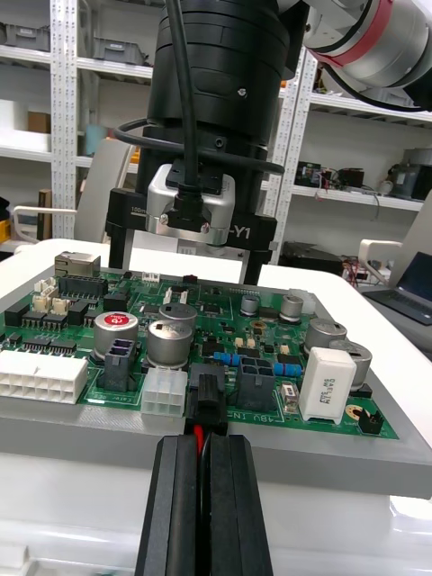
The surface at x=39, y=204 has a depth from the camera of 2.44 metres.
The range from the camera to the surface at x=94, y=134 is 2.63 metres.
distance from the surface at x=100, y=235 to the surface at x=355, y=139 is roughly 2.66 metres
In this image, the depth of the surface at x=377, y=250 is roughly 1.75 metres.
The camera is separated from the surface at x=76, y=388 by 0.12 metres.
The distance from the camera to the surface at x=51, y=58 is 2.22 metres.
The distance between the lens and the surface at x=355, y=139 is 2.93 metres.
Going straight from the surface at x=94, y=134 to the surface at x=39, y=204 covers 0.68 metres.
